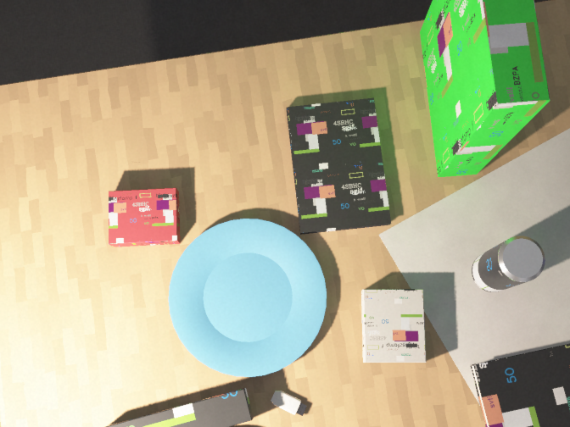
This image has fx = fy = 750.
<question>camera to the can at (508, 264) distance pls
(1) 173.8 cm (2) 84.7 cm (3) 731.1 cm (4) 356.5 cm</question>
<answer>(2) 84.7 cm</answer>
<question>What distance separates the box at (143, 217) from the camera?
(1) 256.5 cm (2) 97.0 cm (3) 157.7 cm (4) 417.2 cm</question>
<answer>(2) 97.0 cm</answer>
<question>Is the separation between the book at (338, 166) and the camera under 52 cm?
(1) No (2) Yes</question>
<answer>(1) No</answer>
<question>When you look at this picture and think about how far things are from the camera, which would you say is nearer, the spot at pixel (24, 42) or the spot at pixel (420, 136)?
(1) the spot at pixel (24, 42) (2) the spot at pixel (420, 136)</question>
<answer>(2) the spot at pixel (420, 136)</answer>
